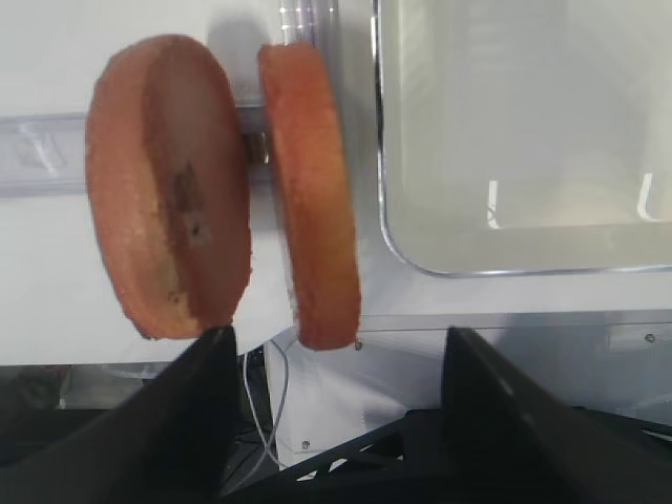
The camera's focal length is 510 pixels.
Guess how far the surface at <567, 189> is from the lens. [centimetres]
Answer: Around 22.0 cm.
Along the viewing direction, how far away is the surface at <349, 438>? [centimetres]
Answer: 58.3 cm.
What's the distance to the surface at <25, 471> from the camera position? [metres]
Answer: The depth is 0.063 m.
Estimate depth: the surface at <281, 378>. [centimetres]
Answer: I'd estimate 55.0 cm.
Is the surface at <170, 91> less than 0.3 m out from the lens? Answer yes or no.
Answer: Yes
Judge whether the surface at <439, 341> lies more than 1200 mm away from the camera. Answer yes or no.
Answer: No
